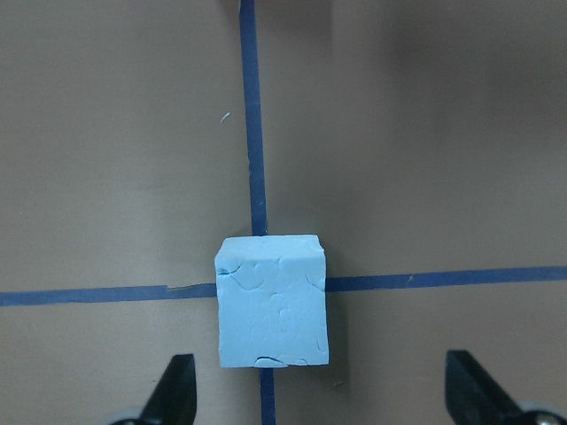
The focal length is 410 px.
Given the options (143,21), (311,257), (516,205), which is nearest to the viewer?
(311,257)

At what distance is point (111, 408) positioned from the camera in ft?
0.95

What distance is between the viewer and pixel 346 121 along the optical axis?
26.3 centimetres

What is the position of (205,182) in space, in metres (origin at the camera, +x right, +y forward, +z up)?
(-0.052, 0.267, 0.020)

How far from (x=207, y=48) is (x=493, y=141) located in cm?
19.2

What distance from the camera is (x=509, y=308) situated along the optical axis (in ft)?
0.93

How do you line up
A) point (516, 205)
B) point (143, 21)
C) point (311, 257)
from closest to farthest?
1. point (311, 257)
2. point (143, 21)
3. point (516, 205)

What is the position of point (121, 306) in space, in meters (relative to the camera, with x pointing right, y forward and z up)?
(-0.111, 0.279, -0.063)

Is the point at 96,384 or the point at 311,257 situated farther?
the point at 96,384

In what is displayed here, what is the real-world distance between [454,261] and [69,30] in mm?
288

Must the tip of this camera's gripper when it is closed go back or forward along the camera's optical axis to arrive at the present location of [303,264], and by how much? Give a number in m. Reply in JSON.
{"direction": "forward", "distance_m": 0.054}

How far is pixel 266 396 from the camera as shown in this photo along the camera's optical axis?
0.29m

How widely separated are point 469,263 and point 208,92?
0.21 m

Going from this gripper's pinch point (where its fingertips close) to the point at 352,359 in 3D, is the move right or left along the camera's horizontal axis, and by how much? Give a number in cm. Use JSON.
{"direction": "right", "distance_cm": 3.4}

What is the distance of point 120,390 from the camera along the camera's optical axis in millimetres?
288

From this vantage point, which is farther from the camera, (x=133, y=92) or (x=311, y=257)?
(x=133, y=92)

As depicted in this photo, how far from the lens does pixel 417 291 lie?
11.05 inches

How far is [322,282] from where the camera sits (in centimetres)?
21.6

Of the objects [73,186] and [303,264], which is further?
[73,186]

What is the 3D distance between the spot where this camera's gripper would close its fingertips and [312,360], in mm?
65

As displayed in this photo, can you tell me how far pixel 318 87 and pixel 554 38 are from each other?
151mm

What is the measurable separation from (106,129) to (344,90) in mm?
153

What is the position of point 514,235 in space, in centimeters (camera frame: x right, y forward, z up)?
(15.4, 27.6, -1.4)

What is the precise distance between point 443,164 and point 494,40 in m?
0.08

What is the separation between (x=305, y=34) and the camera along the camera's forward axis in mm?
255

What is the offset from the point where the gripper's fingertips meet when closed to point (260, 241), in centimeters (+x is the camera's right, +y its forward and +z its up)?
(-2.8, 9.7, 4.0)

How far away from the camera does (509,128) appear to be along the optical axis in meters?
0.27
